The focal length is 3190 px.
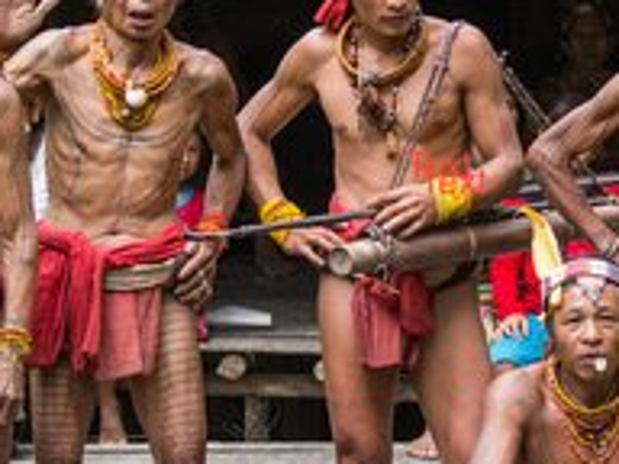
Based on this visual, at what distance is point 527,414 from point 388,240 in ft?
2.16

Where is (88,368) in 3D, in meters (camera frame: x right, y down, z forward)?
(-0.53, 0.33, 7.75)

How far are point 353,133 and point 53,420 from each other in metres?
1.04

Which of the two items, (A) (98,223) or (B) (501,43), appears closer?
(A) (98,223)

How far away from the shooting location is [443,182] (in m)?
7.85

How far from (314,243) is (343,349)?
0.90 ft

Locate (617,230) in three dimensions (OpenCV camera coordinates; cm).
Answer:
(82, 0, 849)

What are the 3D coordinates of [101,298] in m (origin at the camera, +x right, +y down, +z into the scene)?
(-0.50, 0.16, 7.75)

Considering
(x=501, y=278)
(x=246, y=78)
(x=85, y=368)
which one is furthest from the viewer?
(x=246, y=78)

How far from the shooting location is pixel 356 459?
775 cm

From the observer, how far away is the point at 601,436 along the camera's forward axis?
24.2 feet

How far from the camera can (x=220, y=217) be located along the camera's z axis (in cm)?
807

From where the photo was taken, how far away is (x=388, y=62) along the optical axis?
26.2 feet

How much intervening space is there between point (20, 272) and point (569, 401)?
135 centimetres

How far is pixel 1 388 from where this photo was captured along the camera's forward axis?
7525 mm

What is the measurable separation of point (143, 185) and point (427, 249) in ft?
2.37

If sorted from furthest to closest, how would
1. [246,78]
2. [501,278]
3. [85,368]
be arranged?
[246,78] → [501,278] → [85,368]

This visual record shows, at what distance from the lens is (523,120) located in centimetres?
1261

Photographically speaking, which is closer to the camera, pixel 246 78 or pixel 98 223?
pixel 98 223

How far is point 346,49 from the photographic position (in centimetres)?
807

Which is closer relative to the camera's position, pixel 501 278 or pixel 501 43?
pixel 501 278

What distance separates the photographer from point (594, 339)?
23.7 feet

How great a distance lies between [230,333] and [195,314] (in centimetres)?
386
